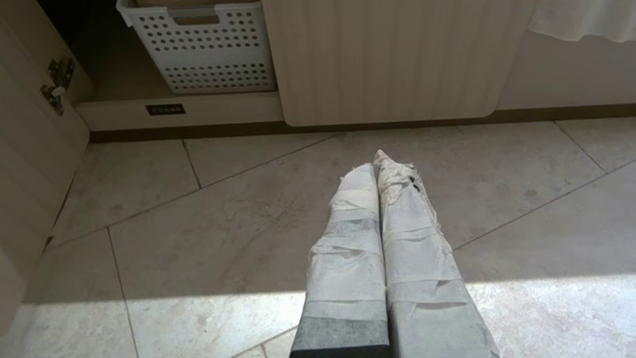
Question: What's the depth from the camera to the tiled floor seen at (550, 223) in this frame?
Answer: The tiled floor seen at (550, 223) is at a depth of 77.9 centimeters.

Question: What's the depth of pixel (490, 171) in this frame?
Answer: Pixel (490, 171) is at a depth of 85.4 centimeters.

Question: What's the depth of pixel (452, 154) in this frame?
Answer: Pixel (452, 154) is at a depth of 88.5 centimeters.

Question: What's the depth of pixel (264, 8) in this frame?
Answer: Pixel (264, 8) is at a depth of 67.0 centimeters.

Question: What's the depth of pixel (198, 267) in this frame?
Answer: Pixel (198, 267) is at a depth of 78.9 centimeters.

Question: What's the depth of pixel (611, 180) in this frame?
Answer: Pixel (611, 180) is at a depth of 82.0 centimeters.

